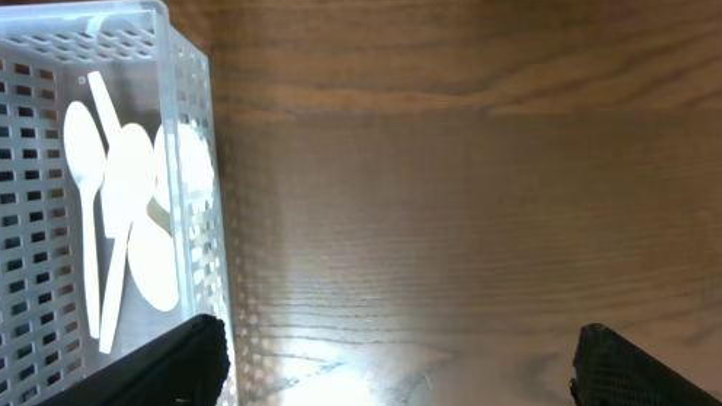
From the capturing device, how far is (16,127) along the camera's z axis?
12.07 inches

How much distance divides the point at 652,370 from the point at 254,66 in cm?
32.2

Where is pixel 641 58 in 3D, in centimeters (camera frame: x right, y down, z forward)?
(20.5, -10.5, 32.5)

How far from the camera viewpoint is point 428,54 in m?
0.334

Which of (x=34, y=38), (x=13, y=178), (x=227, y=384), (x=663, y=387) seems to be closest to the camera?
(x=663, y=387)

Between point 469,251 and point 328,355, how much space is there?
0.429 feet

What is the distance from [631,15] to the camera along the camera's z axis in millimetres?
323

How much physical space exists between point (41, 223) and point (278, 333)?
174mm

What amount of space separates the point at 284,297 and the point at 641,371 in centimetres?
30.6

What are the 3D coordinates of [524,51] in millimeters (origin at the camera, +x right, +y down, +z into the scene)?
(119, -110, 330)

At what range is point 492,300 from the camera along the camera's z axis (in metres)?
0.348

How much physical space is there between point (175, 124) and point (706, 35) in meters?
0.367

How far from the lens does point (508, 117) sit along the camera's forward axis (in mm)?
335

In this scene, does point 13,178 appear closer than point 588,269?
Yes

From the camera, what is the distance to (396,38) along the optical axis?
33.4 centimetres

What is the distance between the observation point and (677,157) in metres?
0.330

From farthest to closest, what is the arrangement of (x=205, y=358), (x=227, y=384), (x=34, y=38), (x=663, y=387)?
(x=227, y=384)
(x=34, y=38)
(x=205, y=358)
(x=663, y=387)

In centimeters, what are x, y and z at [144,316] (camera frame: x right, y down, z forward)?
(-15.7, 8.3, 36.0)

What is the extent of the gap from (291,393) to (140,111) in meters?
0.234

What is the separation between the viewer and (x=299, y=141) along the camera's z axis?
1.132 ft

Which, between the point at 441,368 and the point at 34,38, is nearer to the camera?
the point at 34,38

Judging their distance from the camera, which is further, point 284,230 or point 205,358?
point 284,230

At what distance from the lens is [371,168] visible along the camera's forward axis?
1.128 feet
